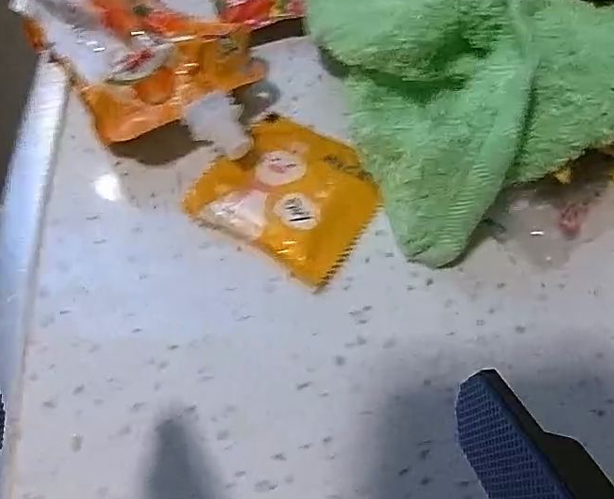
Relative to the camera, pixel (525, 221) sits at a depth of 21.1 cm.
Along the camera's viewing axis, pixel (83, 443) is 16.4 cm out.
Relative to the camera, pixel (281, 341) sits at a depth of 18.5 cm.
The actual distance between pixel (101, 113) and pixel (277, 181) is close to 7.2 cm.
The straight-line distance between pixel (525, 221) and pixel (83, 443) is 17.6 cm.
